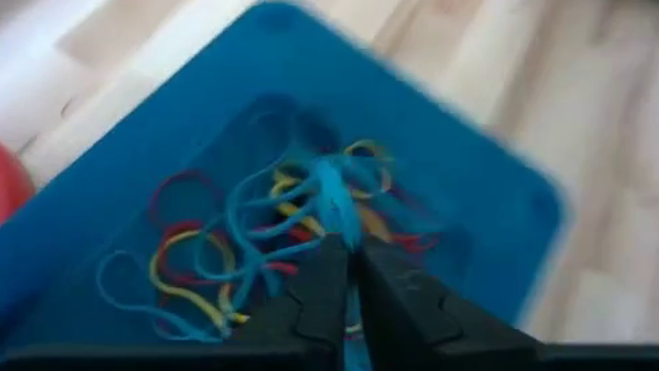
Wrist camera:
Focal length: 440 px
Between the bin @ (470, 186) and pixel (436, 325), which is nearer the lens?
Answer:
pixel (436, 325)
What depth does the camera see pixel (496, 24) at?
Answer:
375 millimeters
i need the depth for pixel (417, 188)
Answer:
292 millimeters
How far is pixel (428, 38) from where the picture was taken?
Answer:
354 millimeters
